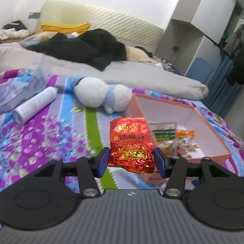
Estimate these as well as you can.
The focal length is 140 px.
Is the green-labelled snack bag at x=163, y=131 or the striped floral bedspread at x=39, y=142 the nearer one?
striped floral bedspread
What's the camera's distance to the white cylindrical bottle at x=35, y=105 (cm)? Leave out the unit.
40.6
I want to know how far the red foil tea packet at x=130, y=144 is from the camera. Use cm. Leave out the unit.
15.9
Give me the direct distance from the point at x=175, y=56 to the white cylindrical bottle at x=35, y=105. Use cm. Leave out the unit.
231.7
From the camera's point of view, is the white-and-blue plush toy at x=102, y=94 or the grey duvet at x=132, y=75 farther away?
grey duvet
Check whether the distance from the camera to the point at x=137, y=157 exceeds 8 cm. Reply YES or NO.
YES
